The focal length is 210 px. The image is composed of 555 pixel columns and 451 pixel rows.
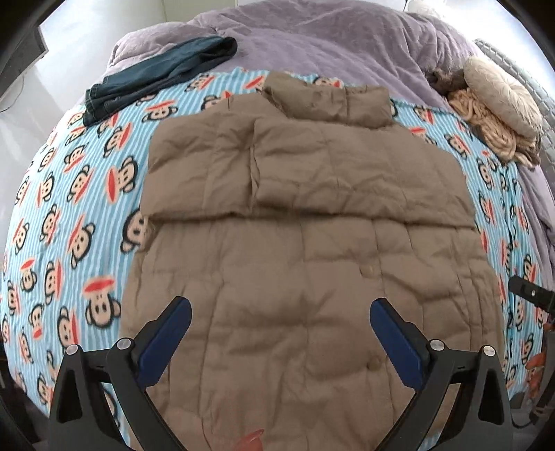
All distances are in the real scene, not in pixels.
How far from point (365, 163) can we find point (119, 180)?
371mm

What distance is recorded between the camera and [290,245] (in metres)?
0.223

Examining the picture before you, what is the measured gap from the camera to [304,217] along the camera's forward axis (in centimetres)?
24.0

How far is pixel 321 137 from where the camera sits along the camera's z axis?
0.257 meters

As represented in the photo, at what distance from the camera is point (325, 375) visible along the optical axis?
17.2 centimetres

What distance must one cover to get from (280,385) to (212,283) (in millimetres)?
122

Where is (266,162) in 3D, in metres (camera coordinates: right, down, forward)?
(-0.014, -0.086, 0.241)

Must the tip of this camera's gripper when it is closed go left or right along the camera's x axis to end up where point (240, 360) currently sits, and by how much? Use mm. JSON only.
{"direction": "left", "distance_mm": 37}

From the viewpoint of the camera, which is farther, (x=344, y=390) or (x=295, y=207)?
(x=295, y=207)

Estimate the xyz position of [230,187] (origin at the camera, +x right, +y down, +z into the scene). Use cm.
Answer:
(-5.3, -5.4, 22.8)

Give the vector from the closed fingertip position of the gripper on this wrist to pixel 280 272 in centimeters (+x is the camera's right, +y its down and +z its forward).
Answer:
(0.2, 0.0, 7.7)

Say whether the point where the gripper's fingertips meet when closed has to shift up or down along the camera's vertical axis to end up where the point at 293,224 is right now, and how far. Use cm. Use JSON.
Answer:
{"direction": "up", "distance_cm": 4.7}

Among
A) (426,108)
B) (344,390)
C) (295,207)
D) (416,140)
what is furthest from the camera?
(426,108)

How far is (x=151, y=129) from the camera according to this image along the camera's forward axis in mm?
304

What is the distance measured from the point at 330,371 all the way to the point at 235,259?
0.148 metres

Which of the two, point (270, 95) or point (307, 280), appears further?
point (270, 95)

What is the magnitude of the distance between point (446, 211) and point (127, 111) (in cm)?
63.7

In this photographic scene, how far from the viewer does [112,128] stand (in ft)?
1.024

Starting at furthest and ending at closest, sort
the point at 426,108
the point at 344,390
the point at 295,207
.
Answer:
1. the point at 426,108
2. the point at 295,207
3. the point at 344,390

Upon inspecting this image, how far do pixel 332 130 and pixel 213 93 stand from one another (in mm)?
262

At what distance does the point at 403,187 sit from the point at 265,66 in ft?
1.454

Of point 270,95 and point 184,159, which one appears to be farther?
point 270,95

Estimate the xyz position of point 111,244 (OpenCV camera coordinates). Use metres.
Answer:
(-0.236, 0.012, 0.234)

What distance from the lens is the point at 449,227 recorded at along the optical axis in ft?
0.797

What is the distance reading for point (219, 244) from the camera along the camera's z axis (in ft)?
0.720

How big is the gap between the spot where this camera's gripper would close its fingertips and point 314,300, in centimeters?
7.5

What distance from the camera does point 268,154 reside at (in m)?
0.246
